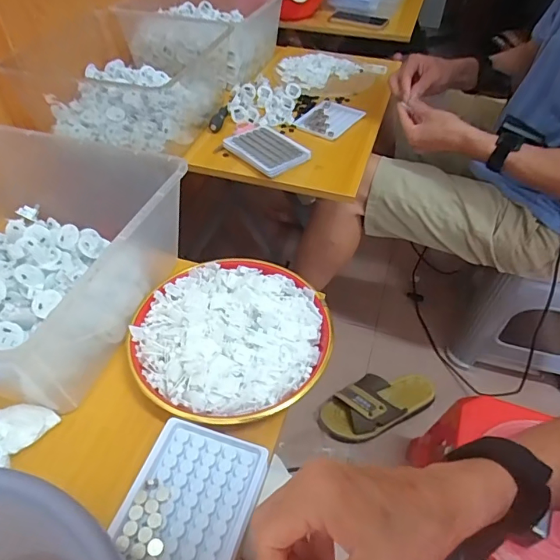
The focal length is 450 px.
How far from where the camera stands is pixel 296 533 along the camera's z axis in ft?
0.741

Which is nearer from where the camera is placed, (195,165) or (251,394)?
(251,394)

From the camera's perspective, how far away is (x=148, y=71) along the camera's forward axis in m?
0.847

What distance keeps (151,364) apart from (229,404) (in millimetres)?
95

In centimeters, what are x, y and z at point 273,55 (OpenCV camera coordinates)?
(-1.5, -51.5, 102.2)

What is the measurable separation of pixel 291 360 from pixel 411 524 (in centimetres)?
25.5

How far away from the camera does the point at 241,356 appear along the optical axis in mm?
465

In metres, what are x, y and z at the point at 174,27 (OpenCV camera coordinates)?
(-0.200, -0.482, 0.849)

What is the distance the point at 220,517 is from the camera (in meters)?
0.353

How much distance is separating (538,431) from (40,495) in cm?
33.7

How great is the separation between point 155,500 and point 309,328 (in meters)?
0.226

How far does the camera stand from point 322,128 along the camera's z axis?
82.9 cm

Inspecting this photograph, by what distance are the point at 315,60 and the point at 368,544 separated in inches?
39.21

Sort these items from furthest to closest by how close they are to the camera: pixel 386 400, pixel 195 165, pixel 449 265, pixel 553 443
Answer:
pixel 449 265
pixel 386 400
pixel 195 165
pixel 553 443

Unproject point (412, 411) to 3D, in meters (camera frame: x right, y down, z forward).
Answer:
(0.279, 0.278, 0.939)

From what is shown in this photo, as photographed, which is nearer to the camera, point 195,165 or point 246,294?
point 246,294

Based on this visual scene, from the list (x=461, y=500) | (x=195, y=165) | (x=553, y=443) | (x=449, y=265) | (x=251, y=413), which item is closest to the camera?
(x=461, y=500)

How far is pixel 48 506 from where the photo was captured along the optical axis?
0.936 ft

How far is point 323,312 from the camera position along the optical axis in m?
0.511

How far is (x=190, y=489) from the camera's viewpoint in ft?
1.208

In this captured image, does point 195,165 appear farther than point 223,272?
Yes

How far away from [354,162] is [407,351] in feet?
1.687

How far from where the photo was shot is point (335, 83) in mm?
968
